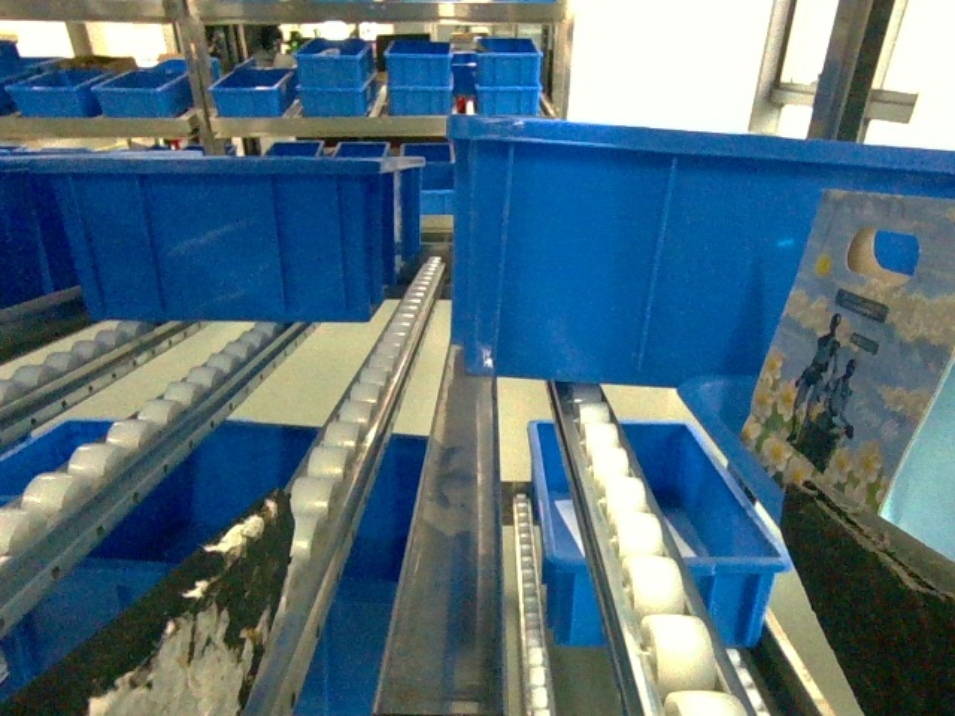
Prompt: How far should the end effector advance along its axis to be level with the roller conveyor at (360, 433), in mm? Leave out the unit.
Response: 252

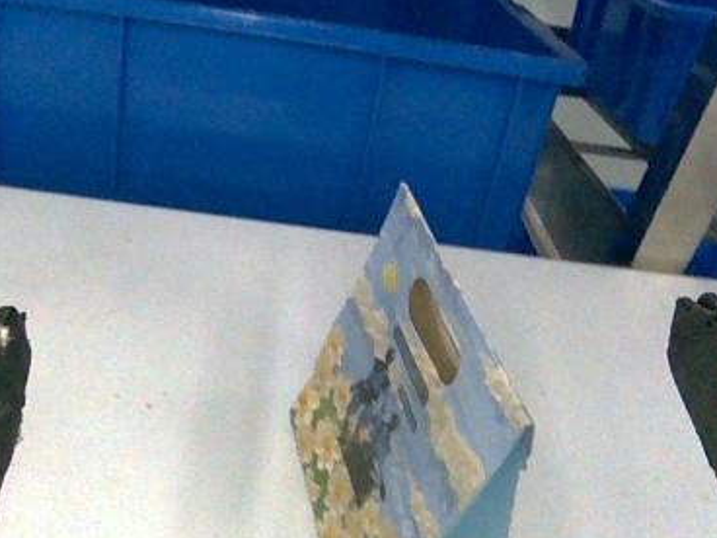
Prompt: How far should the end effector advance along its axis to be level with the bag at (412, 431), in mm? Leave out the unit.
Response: 131

